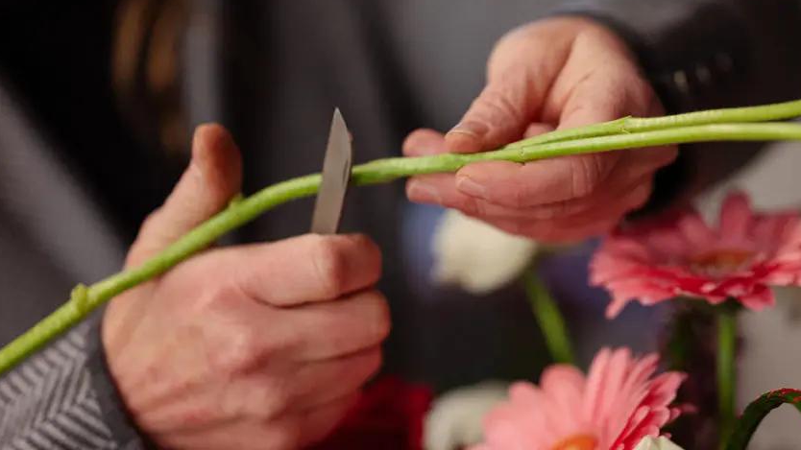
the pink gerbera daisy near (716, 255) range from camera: 566 mm.
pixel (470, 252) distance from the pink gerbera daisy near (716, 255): 126 mm.
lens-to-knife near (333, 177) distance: 510 mm.
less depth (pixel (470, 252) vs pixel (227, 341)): Pixel (227, 341).
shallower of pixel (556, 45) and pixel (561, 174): Pixel (561, 174).
